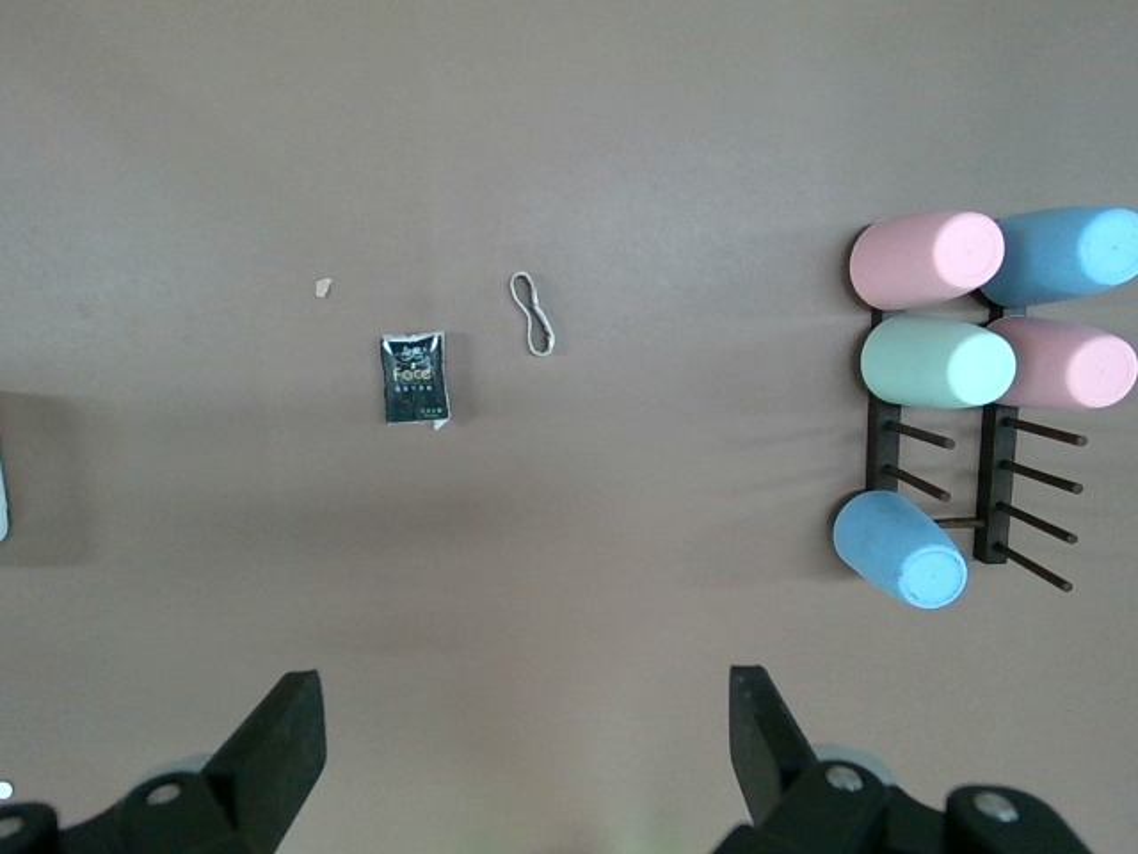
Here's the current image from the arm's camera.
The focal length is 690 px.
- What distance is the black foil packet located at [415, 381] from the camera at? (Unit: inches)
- That's 23.1 in.
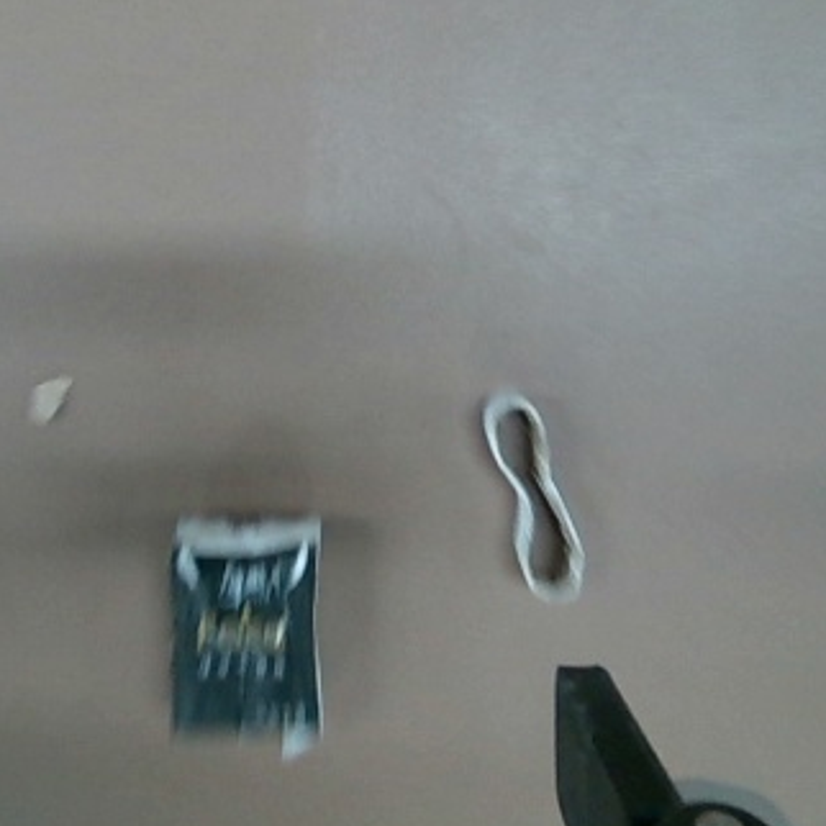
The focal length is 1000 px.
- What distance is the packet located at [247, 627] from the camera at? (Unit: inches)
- That's 13.8 in.
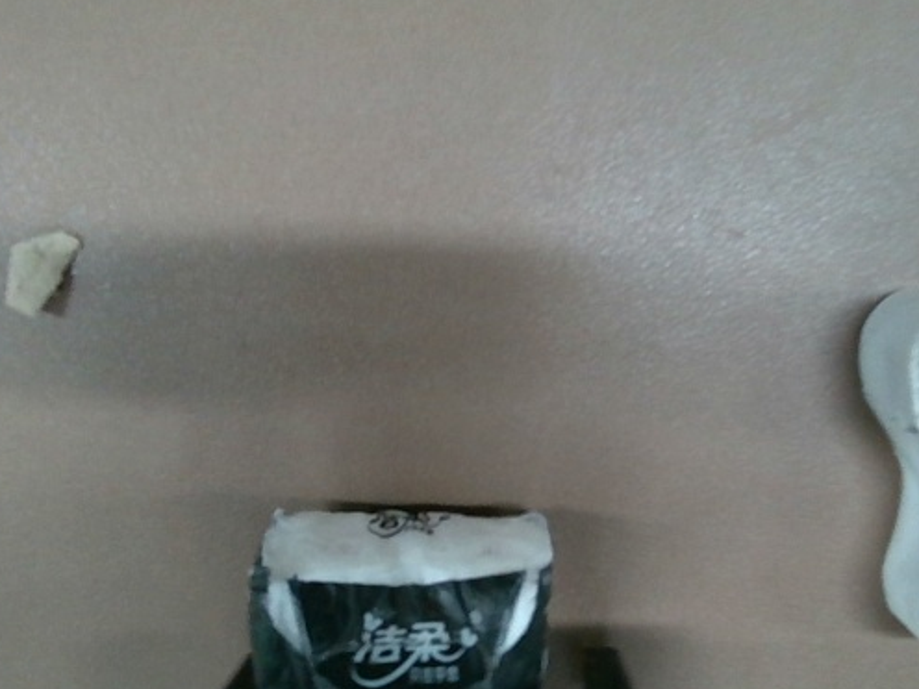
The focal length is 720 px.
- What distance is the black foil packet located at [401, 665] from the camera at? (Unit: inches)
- That's 4.3 in.
